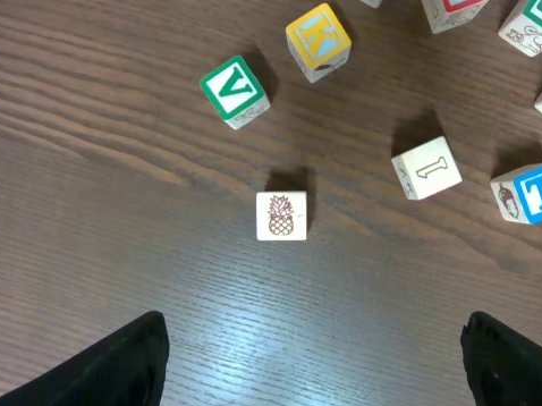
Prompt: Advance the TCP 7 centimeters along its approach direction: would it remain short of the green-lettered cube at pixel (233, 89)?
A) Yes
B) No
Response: A

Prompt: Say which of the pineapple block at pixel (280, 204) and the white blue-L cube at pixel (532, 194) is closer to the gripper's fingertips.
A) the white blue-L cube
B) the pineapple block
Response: B

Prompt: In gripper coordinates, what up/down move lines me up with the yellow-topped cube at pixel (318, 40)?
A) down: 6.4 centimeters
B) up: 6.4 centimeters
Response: B

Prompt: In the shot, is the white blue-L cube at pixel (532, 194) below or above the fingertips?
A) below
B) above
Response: B

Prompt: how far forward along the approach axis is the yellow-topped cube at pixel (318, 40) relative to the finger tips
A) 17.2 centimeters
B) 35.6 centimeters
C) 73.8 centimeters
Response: A

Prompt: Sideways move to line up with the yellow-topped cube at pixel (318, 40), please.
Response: Right: 0.4 centimeters

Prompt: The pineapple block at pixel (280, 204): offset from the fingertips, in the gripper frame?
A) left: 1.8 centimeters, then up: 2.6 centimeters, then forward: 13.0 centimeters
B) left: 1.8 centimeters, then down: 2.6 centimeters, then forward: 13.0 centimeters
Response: B

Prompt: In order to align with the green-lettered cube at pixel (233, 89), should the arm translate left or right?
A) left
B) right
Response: A

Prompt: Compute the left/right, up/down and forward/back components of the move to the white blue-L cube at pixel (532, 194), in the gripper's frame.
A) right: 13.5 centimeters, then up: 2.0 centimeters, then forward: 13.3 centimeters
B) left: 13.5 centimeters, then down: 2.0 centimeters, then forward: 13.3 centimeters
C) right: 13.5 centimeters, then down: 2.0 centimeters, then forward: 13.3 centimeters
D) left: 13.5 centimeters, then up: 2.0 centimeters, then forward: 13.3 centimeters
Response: C

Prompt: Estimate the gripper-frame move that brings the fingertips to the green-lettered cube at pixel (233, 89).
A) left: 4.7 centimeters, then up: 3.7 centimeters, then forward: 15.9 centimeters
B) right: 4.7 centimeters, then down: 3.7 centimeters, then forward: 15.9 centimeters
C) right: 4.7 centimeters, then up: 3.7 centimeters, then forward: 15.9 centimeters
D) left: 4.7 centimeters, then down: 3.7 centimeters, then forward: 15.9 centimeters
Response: A

